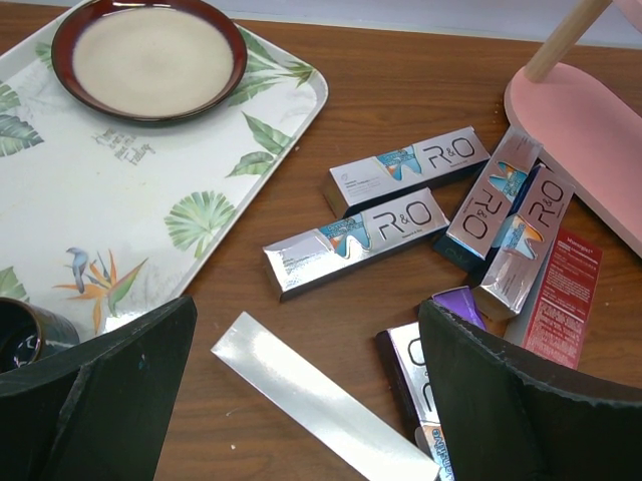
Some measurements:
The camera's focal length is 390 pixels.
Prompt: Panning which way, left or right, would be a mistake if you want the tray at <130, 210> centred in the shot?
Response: right

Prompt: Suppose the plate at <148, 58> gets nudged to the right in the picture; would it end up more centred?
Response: yes

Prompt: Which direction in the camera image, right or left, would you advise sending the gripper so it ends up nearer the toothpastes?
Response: right

